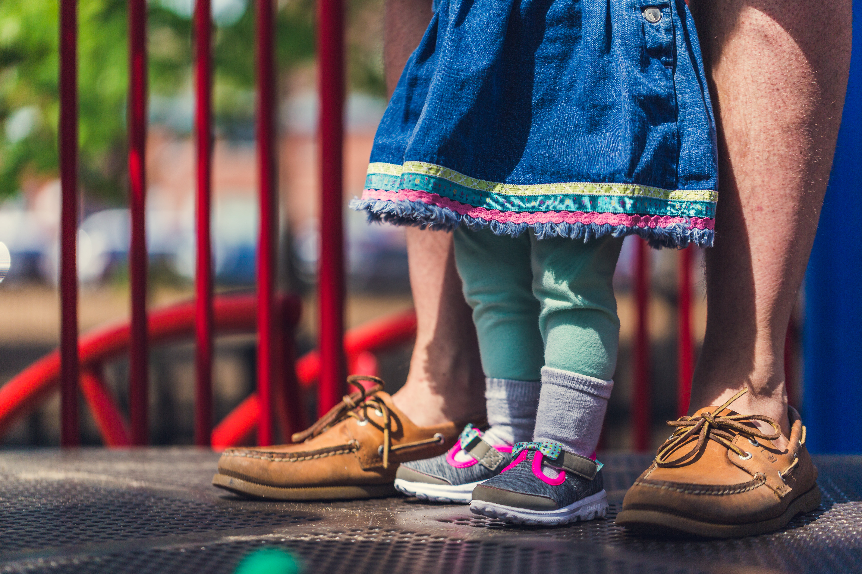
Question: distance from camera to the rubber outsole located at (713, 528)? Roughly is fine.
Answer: 107 cm

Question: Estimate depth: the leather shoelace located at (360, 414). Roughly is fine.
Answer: 129 cm

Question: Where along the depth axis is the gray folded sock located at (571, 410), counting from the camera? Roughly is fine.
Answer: 114 cm

